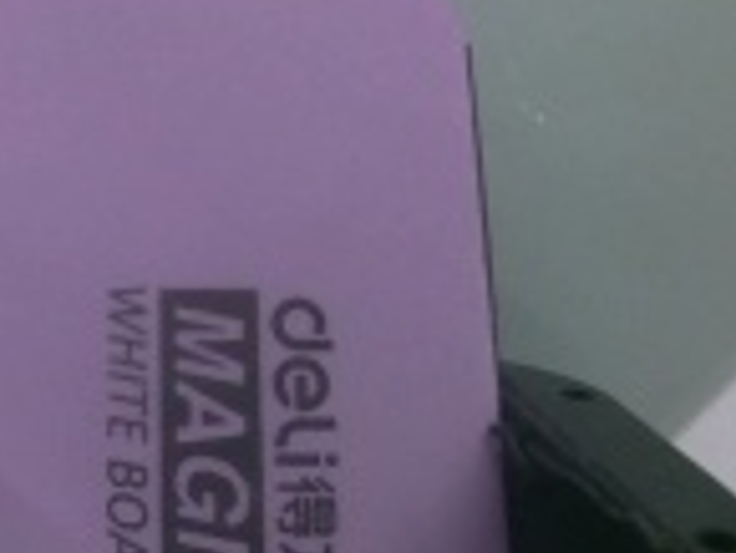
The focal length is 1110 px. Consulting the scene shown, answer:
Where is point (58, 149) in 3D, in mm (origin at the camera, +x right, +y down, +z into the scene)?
(-23, -10, 81)

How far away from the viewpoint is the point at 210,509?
8.3 cm

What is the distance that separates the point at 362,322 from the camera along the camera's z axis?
0.089 metres

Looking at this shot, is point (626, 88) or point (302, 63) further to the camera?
point (626, 88)

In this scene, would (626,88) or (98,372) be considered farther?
(626,88)

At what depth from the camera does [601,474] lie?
0.082 meters

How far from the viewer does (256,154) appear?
8.7cm

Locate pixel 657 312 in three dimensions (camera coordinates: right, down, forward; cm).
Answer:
(3.1, 0.4, 13.6)

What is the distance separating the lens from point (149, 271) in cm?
8.4

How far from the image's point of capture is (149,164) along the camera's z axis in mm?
83

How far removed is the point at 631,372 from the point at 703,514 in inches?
2.33

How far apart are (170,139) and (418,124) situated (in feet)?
0.068

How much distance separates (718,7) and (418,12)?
5.3 cm

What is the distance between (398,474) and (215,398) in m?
0.015

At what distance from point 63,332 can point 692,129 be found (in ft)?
0.269

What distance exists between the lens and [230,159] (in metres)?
0.086

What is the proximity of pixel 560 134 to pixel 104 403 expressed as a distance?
0.078 metres

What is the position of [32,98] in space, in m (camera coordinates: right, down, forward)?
(-0.025, -0.014, 0.081)

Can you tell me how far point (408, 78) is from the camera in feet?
0.307

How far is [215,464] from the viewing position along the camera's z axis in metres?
0.084
